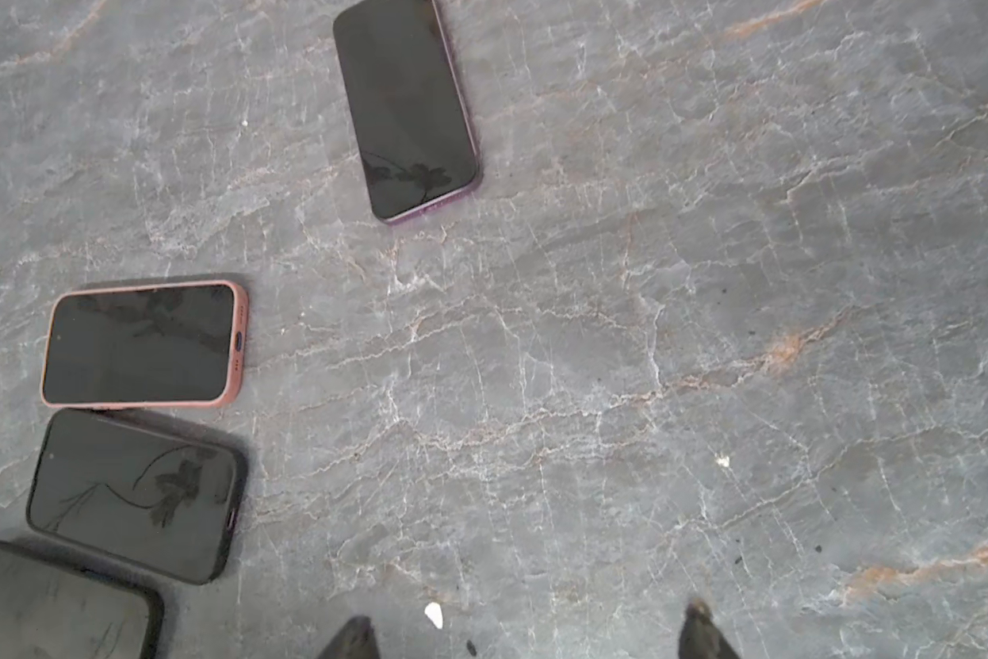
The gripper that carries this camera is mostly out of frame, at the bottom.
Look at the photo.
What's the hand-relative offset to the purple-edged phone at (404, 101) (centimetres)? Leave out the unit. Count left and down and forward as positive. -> [+6.8, -6.3, +29.6]
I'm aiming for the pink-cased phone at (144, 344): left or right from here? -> left
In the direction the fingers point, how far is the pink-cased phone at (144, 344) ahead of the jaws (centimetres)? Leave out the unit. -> 25.0
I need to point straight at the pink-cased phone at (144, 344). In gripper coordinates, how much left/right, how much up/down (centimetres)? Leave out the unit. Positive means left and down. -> [+24.0, +6.9]
